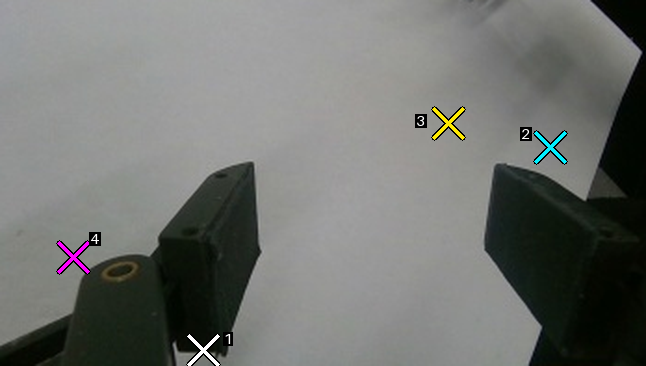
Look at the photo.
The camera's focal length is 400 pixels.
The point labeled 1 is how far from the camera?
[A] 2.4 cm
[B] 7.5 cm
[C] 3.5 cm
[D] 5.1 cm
[B]
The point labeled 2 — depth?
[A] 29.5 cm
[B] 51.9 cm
[A]
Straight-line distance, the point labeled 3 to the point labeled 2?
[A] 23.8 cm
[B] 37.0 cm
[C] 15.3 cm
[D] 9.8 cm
[D]
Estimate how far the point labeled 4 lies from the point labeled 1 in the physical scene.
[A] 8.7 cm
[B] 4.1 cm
[A]
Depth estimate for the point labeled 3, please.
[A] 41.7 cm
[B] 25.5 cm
[B]
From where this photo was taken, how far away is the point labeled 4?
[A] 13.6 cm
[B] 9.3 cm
[A]
